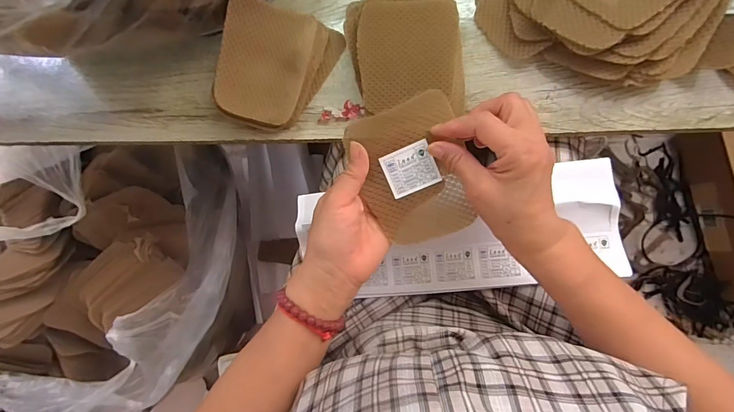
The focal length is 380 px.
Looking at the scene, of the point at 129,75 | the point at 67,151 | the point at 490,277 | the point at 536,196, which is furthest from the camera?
the point at 67,151

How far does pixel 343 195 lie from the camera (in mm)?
320

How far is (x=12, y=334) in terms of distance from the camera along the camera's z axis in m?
0.585

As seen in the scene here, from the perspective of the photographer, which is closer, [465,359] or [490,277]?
[465,359]

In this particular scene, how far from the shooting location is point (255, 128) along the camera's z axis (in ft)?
1.381

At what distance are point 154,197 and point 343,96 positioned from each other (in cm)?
38.7

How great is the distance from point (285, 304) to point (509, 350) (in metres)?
0.175

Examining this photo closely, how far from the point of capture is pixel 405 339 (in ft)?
1.106

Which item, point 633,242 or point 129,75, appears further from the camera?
point 633,242

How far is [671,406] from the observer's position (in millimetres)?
241

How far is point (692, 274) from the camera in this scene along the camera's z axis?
2.683 ft

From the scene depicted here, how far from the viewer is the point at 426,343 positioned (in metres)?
0.338

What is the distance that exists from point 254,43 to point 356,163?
18.8cm

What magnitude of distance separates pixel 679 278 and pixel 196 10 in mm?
1006

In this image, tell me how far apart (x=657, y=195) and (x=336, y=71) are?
813mm

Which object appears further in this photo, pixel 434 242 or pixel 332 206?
pixel 434 242

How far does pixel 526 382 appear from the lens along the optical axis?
0.787 feet

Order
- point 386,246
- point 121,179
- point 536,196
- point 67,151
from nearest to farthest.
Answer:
point 536,196 → point 386,246 → point 67,151 → point 121,179

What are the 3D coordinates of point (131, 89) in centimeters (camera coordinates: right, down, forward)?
(-28.9, -14.2, 46.2)

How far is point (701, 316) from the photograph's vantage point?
82.8 centimetres

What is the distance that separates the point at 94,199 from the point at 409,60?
54.2cm

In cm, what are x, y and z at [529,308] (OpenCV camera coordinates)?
(16.6, 10.5, 39.6)

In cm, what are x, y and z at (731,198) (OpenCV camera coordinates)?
(70.8, -1.6, 75.7)
